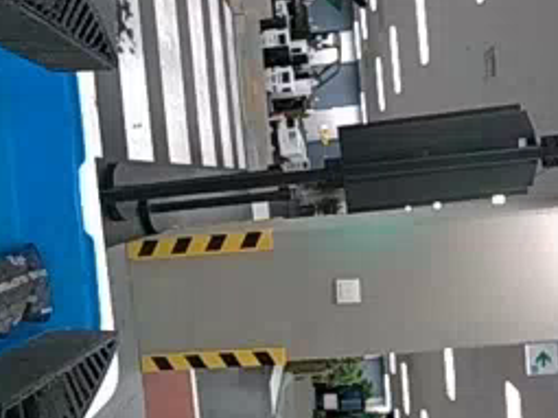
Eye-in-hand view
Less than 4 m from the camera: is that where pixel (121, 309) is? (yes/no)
Yes.
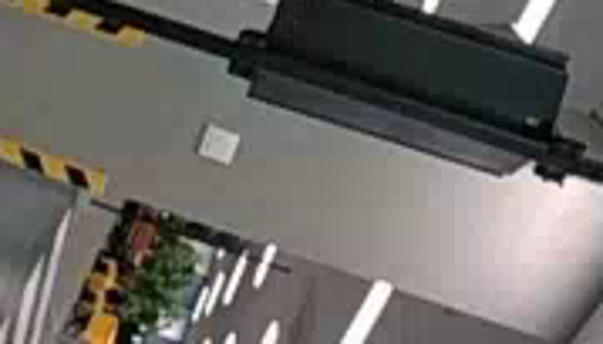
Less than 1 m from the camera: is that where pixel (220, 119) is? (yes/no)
No.
